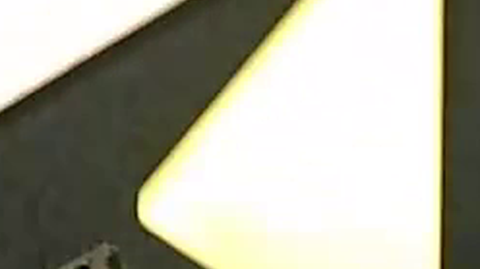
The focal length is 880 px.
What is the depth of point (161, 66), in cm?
14.3
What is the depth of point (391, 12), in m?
0.139
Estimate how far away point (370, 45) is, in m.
0.141
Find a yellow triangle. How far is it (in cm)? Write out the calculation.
Position in the image: (331, 173)
Edges: (181, 139), (442, 142)
Apparent size = sqrt((442 - 181)^2 + (142 - 139)^2) = 261 px
Physical size ≈ 4.4 cm
Distance from the camera = focal length * physical size / apparent size = 880 * 4.4 / 261 = 14.8 cm
